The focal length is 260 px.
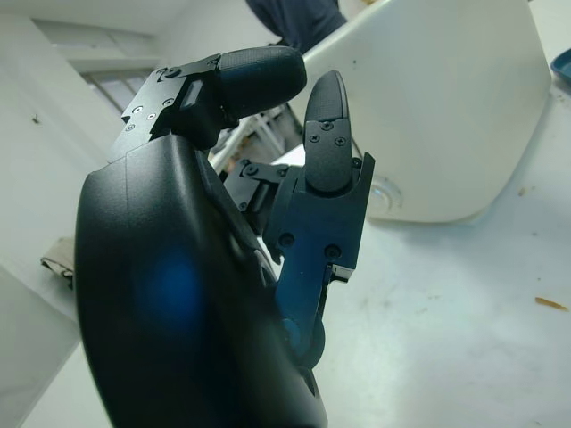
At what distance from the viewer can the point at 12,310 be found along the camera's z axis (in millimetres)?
1876

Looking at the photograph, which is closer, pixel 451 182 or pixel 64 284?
pixel 451 182

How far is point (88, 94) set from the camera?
2.926 metres

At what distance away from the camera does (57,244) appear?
2.152 m

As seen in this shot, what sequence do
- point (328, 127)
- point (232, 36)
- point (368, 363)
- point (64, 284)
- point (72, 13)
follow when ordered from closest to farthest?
point (328, 127)
point (368, 363)
point (64, 284)
point (72, 13)
point (232, 36)

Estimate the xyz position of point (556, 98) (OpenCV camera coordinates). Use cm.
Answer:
(26.8, -10.5, 24.6)

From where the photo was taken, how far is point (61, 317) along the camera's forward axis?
82.86 inches

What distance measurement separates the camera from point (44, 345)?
196.0 cm

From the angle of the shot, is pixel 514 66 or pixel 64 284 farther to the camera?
pixel 64 284

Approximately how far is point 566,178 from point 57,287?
114.01 inches

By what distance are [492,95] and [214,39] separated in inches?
181.01

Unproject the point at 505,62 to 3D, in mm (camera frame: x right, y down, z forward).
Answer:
(166, -105, 189)

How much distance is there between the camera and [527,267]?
0.526ft

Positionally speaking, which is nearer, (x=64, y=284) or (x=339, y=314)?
(x=339, y=314)

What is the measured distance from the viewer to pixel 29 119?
2.388m

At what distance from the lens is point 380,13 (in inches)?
5.69

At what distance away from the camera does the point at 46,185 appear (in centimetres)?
233.4

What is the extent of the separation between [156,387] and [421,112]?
185mm

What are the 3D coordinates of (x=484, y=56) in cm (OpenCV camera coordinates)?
(13.6, -9.9, 17.2)

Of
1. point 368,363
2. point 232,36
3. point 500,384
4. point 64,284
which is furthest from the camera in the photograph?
point 232,36

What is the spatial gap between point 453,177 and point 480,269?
6.4cm

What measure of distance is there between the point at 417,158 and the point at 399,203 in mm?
43

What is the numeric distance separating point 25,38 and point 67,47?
529 millimetres
